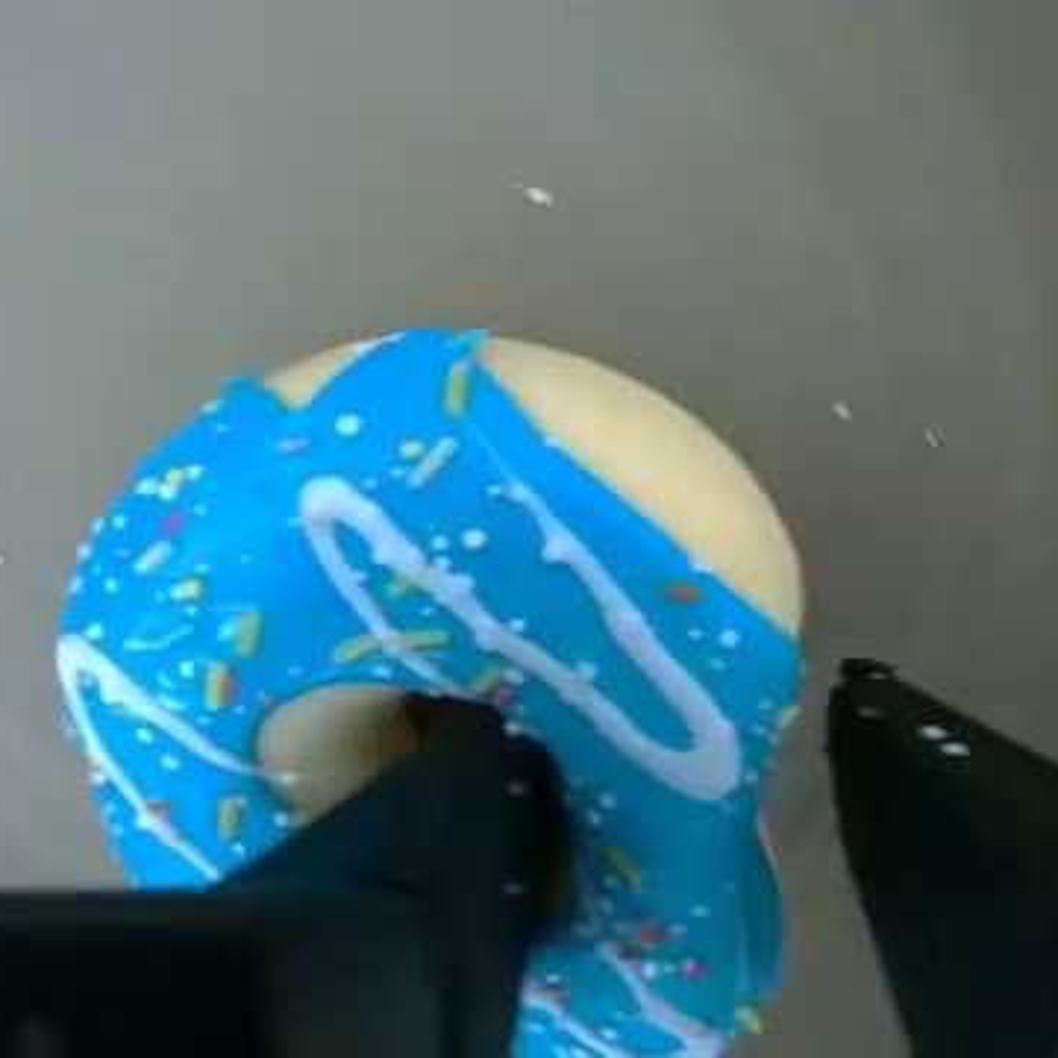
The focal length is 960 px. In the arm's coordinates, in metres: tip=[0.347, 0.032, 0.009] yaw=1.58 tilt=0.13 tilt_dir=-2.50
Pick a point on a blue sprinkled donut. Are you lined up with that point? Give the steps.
Blue sprinkled donut: at (436, 636)
Where the gripper would land: (687, 694)
Gap right in the image ≈ -0.023 m
Gap up in the image ≈ 0.016 m
Image right, in the arm's axes = (cos(yaw), sin(yaw)) = (cos(1.58), sin(1.58)) = (-0.009, 1.000)
Image up, in the arm's axes = (-sin(yaw), cos(yaw)) = (-1.000, -0.009)
Move = gap right * image right + gap up * image up = -0.023 * (-0.009, 1.000) + 0.016 * (-1.000, -0.009) = (-0.016, -0.023) m
New position = tip + move = (0.347, 0.032) + (-0.016, -0.023) = (0.331, 0.009) m
Distance to move = sqrt((-0.016)^2 + (-0.023)^2) = 0.028 m
Lined up (within 0.02 m)? 0.028 >= 0.02, so no
